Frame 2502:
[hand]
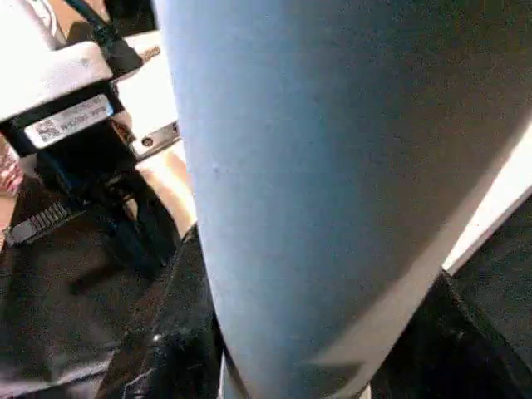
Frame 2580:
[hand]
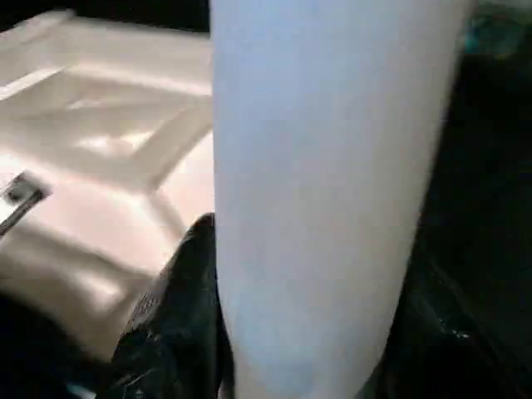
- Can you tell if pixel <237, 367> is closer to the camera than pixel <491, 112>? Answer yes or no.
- Yes.
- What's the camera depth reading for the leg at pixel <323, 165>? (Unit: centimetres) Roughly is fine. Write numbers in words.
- Five centimetres.
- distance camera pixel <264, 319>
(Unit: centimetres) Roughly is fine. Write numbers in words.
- Six centimetres.
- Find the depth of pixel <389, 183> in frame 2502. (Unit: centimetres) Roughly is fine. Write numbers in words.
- Five centimetres.
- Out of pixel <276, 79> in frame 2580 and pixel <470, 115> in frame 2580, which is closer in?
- Pixel <276, 79> in frame 2580.
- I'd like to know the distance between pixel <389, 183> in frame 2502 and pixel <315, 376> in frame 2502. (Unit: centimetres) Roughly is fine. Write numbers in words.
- Five centimetres.
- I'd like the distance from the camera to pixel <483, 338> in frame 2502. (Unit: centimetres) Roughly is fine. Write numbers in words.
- Six centimetres.
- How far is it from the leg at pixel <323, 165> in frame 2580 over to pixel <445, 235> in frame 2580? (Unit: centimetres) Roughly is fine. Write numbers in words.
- Seventeen centimetres.
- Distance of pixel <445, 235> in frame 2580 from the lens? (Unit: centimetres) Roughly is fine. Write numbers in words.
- Nineteen centimetres.
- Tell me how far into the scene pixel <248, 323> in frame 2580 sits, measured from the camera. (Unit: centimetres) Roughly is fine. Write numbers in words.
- Seven centimetres.
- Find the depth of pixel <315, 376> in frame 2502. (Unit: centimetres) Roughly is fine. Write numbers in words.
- Seven centimetres.
